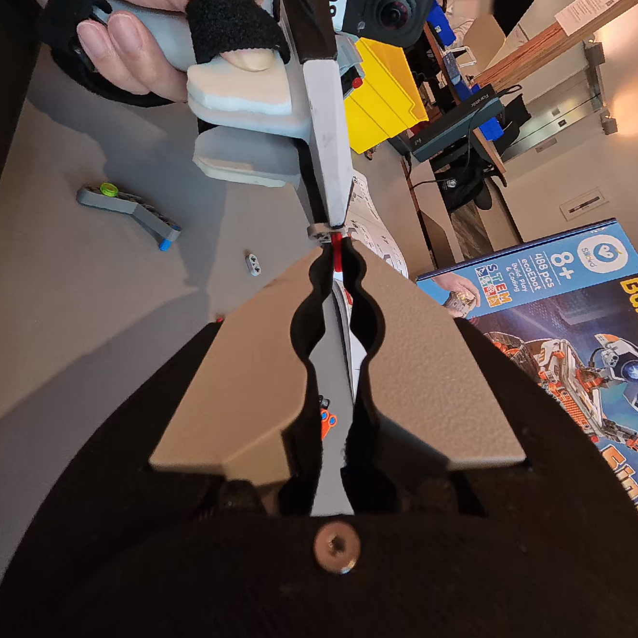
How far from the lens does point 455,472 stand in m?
0.07

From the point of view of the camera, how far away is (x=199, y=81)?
13.8 cm

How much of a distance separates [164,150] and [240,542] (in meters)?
0.26

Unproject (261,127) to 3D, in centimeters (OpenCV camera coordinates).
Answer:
(-2.2, -7.6, 14.6)

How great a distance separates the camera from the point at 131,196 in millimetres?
212

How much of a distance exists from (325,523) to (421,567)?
0.52 inches

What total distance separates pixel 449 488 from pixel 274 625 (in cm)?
3.0

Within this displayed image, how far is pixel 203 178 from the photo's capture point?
0.27m

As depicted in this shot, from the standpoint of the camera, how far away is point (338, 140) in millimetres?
143

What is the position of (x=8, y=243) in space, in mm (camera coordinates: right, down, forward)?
(-129, -34, 169)

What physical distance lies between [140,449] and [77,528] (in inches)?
0.51

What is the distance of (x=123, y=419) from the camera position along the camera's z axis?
76 millimetres

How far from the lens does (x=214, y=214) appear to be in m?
0.27

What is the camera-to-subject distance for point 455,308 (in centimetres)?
41.4

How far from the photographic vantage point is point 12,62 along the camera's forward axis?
17.3 centimetres

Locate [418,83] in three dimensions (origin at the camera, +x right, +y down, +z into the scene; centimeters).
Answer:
(75.3, -177.8, 267.2)
